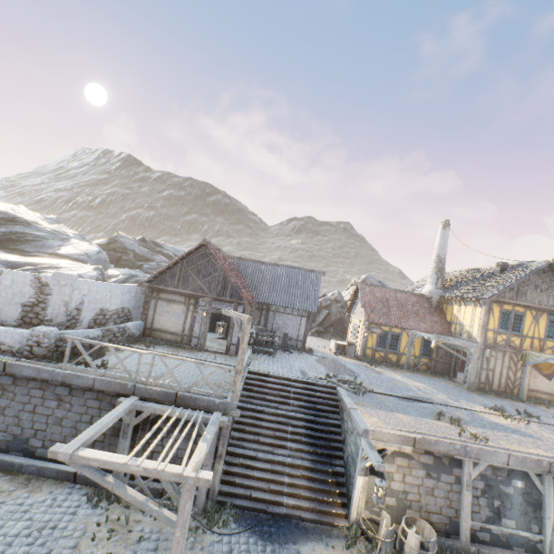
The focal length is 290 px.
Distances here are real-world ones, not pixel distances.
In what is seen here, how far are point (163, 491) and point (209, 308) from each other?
8408 millimetres

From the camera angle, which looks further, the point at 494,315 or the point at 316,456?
the point at 494,315

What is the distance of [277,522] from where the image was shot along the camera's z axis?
30.4 ft

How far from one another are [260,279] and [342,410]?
1161 cm

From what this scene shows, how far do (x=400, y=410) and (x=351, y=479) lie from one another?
3748 millimetres

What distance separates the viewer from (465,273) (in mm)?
24697

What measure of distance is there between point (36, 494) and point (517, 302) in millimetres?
24988

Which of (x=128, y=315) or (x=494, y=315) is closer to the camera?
(x=128, y=315)

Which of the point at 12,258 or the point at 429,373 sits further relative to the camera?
the point at 429,373

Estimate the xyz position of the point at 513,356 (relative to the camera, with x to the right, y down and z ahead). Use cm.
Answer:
(1508, 514, 1869)

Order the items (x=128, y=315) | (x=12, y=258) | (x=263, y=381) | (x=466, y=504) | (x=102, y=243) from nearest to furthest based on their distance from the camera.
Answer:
(x=466, y=504) < (x=263, y=381) < (x=128, y=315) < (x=12, y=258) < (x=102, y=243)

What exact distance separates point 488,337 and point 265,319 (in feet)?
48.0

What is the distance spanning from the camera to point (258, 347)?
1891cm

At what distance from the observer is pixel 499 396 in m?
18.1

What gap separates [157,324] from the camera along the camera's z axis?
16.0 meters

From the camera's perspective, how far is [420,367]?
70.2 feet

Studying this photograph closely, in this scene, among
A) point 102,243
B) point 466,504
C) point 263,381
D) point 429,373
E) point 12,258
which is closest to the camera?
point 466,504

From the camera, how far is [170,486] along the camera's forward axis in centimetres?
638

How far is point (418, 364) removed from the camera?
70.3ft

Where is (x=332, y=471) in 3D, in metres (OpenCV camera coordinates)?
(2.06, 7.29, 10.82)

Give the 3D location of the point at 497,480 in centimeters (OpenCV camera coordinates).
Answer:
(750, 695, 993)

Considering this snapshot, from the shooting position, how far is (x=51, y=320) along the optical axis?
1117 cm

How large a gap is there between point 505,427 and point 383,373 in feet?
22.5
